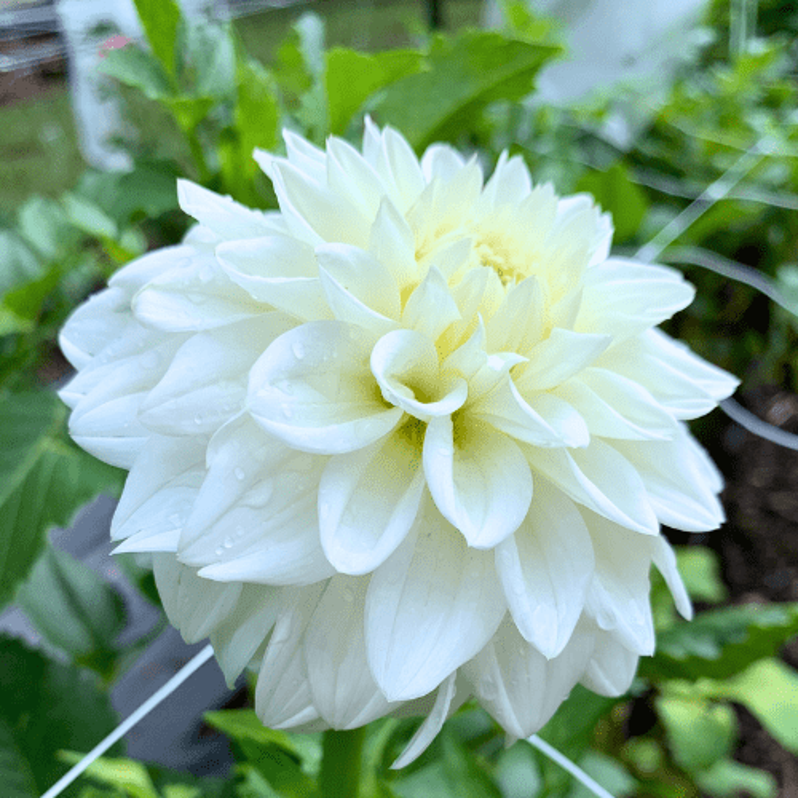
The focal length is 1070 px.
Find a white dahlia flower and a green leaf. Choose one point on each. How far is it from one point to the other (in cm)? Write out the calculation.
White dahlia flower: at (401, 436), depth ~ 25.1 cm
Green leaf: at (460, 83), depth ~ 38.1 cm
Offset in the image plane ~ 12.3 cm
Depth offset = 38.1 - 25.1 = 13.0 cm
Total distance = sqrt(offset in the image plane**2 + depth offset**2) = sqrt(12.3**2 + 13.0**2) = 17.9 cm
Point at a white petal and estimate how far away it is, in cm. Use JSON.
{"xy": [430, 608], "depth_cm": 23.3}
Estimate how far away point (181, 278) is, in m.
0.244
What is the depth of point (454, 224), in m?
0.270
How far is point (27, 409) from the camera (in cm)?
36.6
